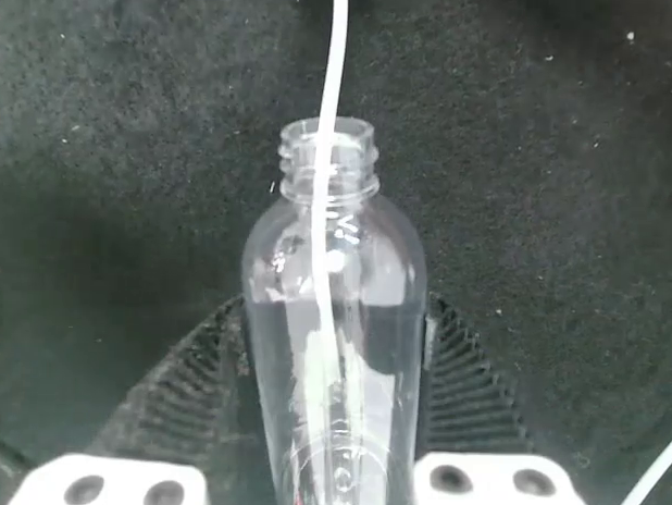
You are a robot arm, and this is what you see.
Q1. Range to point <650, 499>? No need to be exact. Spell it out.
A1. seventeen centimetres

Q2. Distance from camera to the thin white tube at <336, 60>: does it exceed 7 centimetres?
A2. yes

Q3. distance from camera to point <77, 122>? No need to be exact. Spell it out.
A3. fifteen centimetres

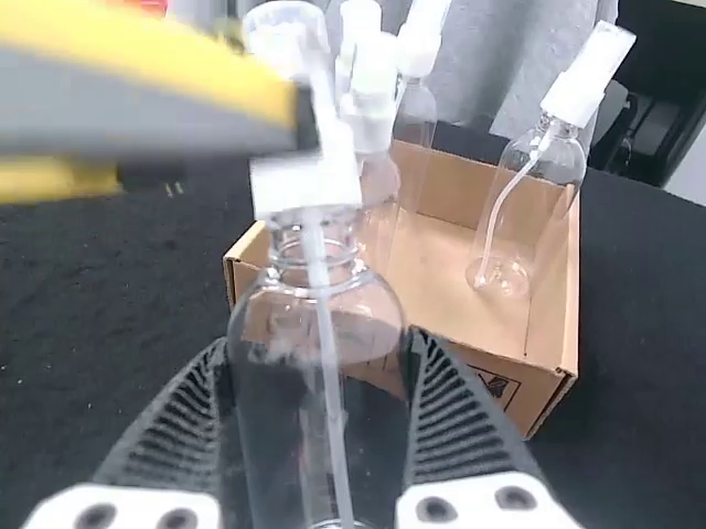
Q4. Range to the bottle at <310, 332>? No need to be exact. Spell it out.
A4. nine centimetres

Q5. Distance from camera to point <626, 505>: does it exceed 9 centimetres?
A5. yes

Q6. distance from camera to point <513, 347>? No need to be exact. Spell it out.
A6. twenty-six centimetres

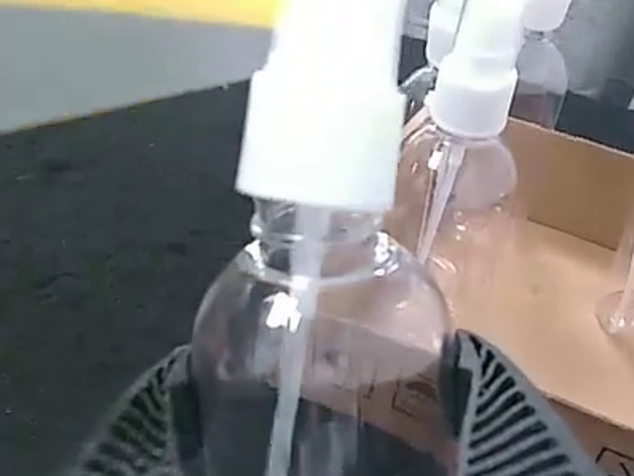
Q7. Range to point <158, 134>? No need to be exact. Spell it out.
A7. thirty-seven centimetres

Q8. Distance from camera to point <58, 341>: does it exceed 60 centimetres?
A8. no

Q9. distance from camera to point <570, 379>? No need to be exact. Spell it out.
A9. twenty-six centimetres

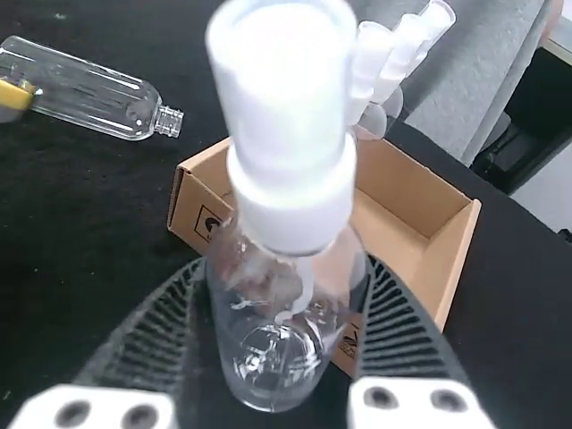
Q10. Range to the cardboard box at <420, 214>? No need to be exact. Spell it out.
A10. thirty-one centimetres

Q11. Distance from camera to point <176, 183>: does it exceed 9.2 centimetres?
A11. yes

Q12. distance from camera to point <60, 94>? No need to be exact. Spell it out.
A12. twenty-five centimetres

